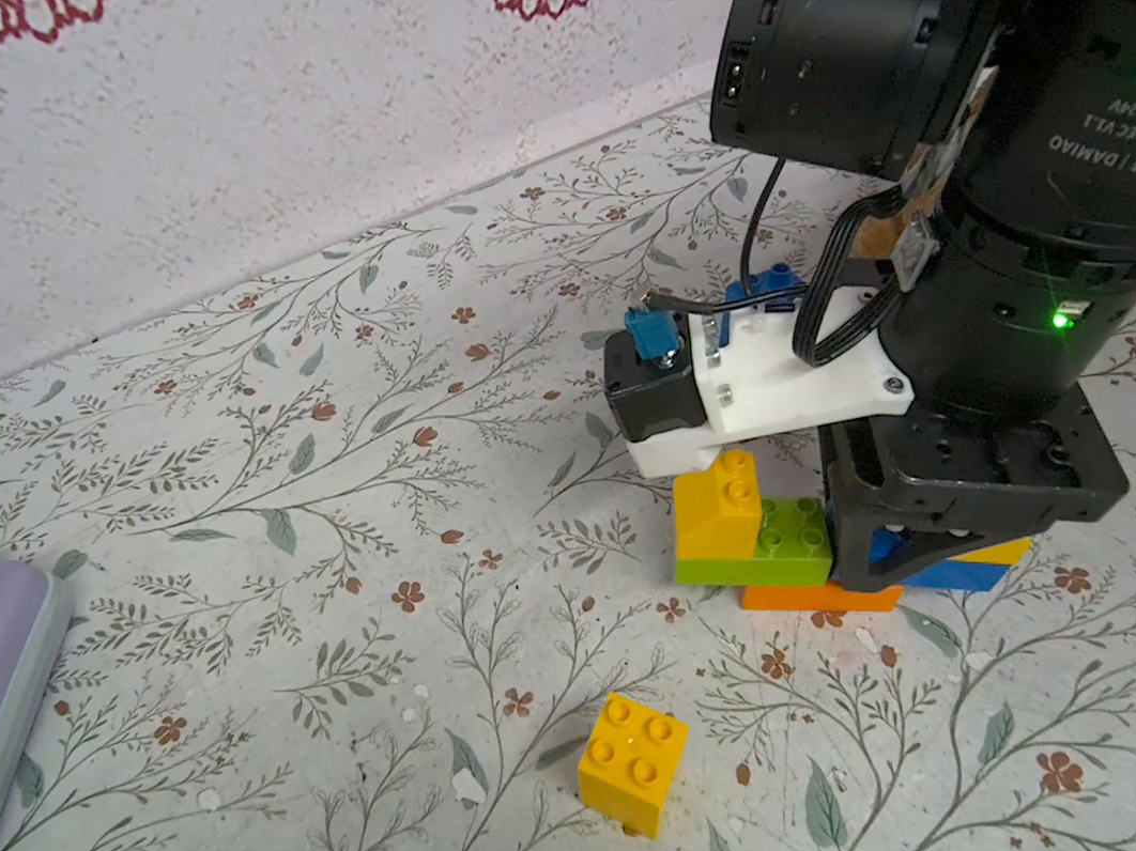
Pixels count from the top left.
With a dark bar growing down from the image's top, would the lime green brick @ (792, 550) stay uncovered longer than the yellow brick @ (635, 741)? -> no
Suppose the lime green brick @ (792, 550) gets nudged to the left in the picture; would it end up more centred? -> yes
